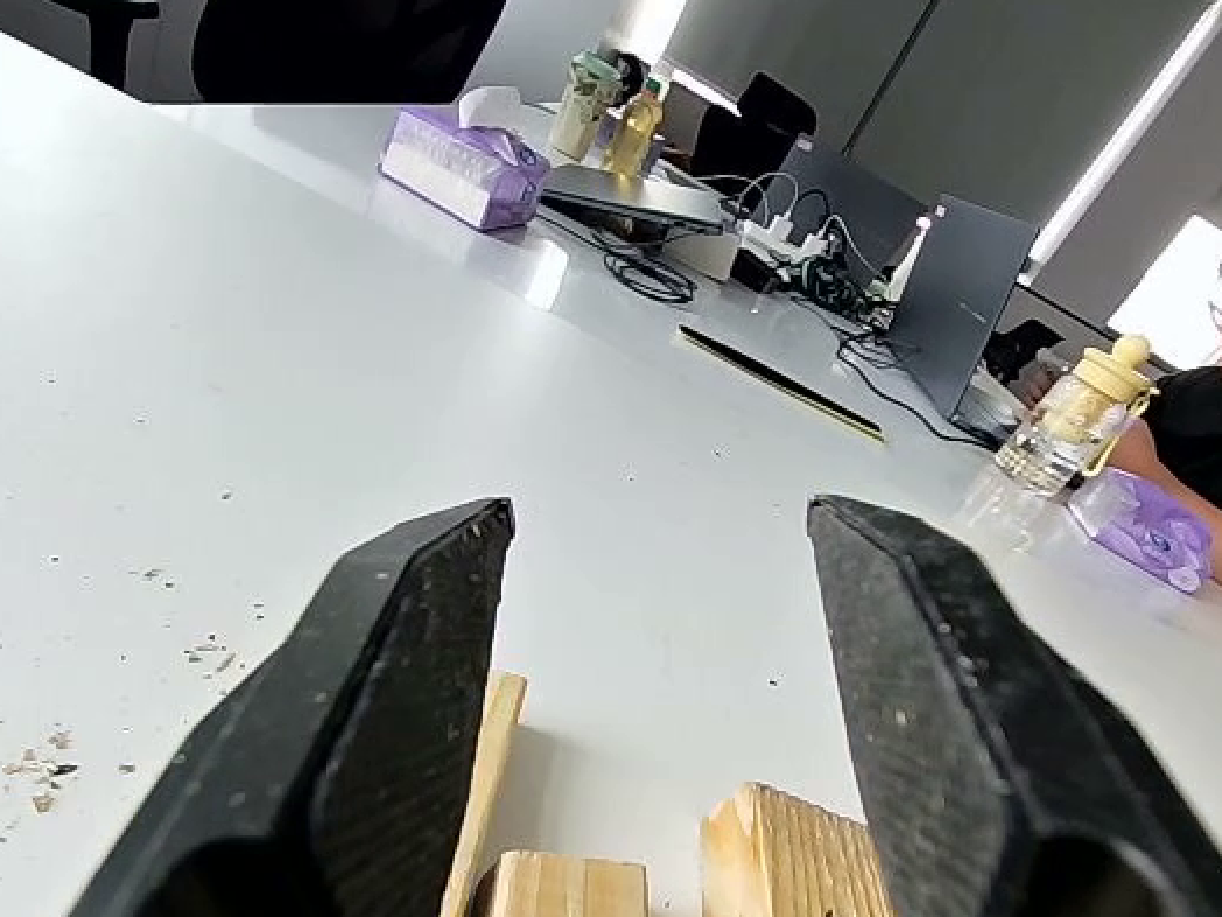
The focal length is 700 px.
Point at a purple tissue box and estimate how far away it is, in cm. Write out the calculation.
Pixel: (467, 166)
Edges: (446, 212), (482, 126)
Apparent size = sqrt((482 - 446)**2 + (212 - 126)**2) = 93 px
Actual size ~ 7.3 cm
Distance from the camera = focal length * actual size / apparent size = 700 * 7.3 / 93 = 54.9 cm
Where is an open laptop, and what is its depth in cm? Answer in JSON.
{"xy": [952, 297], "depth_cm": 92.7}
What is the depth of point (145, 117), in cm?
42.9
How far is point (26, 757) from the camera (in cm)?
14.1
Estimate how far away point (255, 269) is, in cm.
34.5
